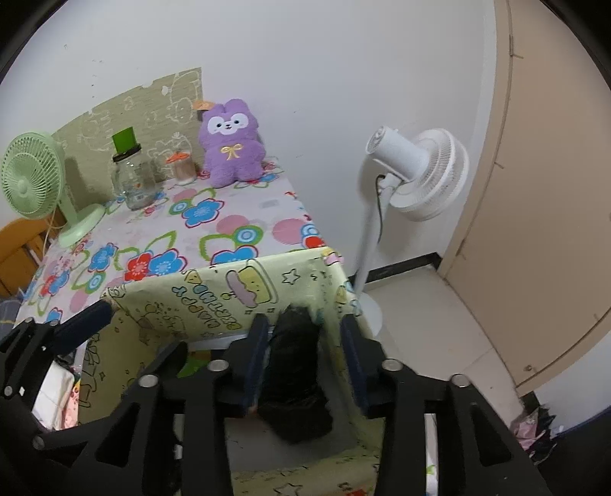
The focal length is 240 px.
Work out how far the box at x=214, y=301 is from the camera's viewpoint.
=> From the lens, the box at x=214, y=301 is about 172 millimeters away.
Pixel x=178, y=318 closer than 84 millimeters to the lens?
=> No.
Is pixel x=365, y=299 at less than 500 millimeters from the camera?
=> No.
pixel x=197, y=273 vs pixel x=141, y=424, which is further away
=> In terms of distance to the camera, between pixel x=197, y=273 and pixel x=141, y=424 the larger belongs to pixel x=197, y=273.
For the log: distance between the box at x=214, y=301 and pixel x=423, y=364?
=> The distance of the box at x=214, y=301 from pixel x=423, y=364 is about 1009 millimeters.
depth check: pixel x=423, y=364 beyond pixel x=270, y=281?
=> Yes.
What's the distance to pixel x=127, y=189 from the camera position?
=> The z-distance from the camera to pixel x=127, y=189 is 386 millimeters.
